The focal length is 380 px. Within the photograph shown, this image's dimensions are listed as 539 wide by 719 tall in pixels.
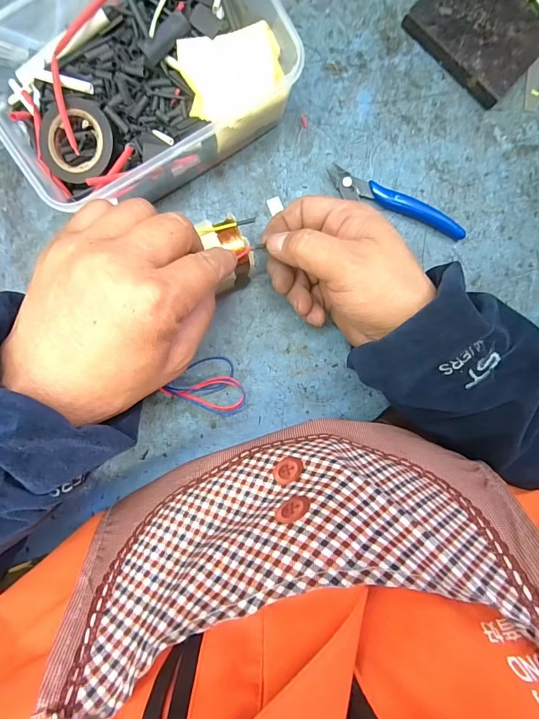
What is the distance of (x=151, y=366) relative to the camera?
0.641 feet

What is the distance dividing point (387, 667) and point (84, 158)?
1.102ft

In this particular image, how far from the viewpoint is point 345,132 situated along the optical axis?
1.044 ft

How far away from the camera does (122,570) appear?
20.4 centimetres

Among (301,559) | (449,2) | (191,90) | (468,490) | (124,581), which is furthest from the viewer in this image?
(449,2)

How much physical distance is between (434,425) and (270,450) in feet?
0.451

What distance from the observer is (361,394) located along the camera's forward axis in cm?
32.9

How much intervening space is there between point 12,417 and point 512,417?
285 millimetres

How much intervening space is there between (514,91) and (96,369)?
40.9 centimetres

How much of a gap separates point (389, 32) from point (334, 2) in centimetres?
5.4

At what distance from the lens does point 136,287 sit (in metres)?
0.173

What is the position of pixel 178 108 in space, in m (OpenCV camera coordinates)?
(-0.068, -0.187, 0.277)

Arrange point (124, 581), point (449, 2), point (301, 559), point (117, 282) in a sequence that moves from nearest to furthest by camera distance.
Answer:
point (301, 559) → point (117, 282) → point (124, 581) → point (449, 2)

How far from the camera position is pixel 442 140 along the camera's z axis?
32.4 cm

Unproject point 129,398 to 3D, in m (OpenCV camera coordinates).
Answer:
(-0.076, 0.021, 0.205)

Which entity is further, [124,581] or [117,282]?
[124,581]

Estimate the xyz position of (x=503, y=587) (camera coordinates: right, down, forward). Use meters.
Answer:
(0.101, 0.099, 0.167)

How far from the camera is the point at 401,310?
23.4 cm

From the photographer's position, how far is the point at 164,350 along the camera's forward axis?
0.649 ft

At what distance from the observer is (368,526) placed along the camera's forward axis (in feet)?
0.535

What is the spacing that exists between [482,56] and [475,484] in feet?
1.112

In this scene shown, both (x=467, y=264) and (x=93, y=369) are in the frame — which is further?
(x=467, y=264)

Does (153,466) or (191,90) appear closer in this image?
(191,90)
